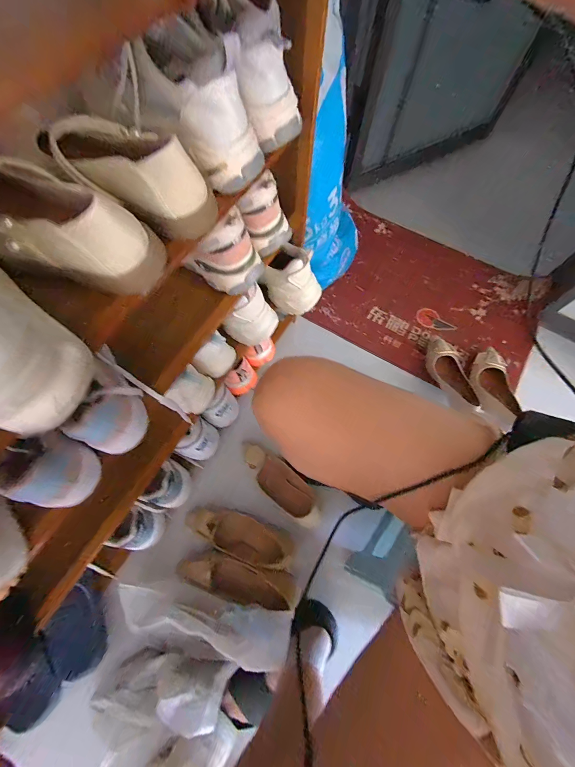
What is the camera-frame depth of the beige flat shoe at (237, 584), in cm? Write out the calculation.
Edge pixels: (180, 564), (295, 596)
Real span parallel to the image plane ≈ 23.3 cm
Apparent span = √((295 - 180)² + (596 - 564)²) = 119 px
Focal length ≈ 300 px
Depth = focal length × real span / apparent span = 300 × 23.3 / 119 = 58.7 cm
